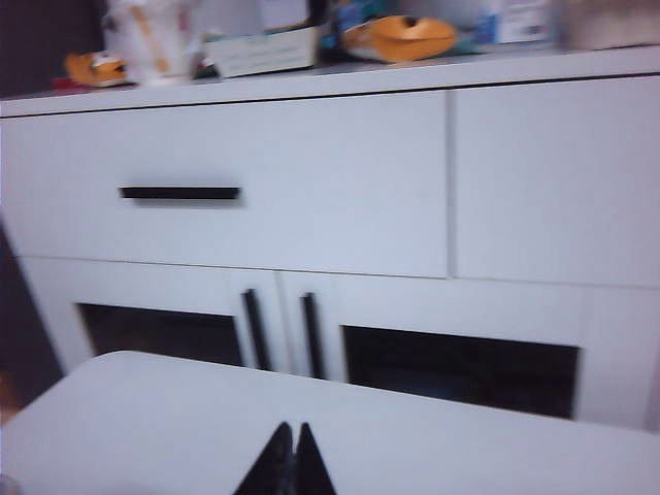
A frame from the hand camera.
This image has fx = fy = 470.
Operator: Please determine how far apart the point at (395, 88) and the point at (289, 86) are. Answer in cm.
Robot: 9.8
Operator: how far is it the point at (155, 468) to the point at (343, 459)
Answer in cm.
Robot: 17.8
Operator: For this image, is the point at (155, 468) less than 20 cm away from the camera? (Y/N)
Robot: N
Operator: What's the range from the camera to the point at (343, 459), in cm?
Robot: 43.3
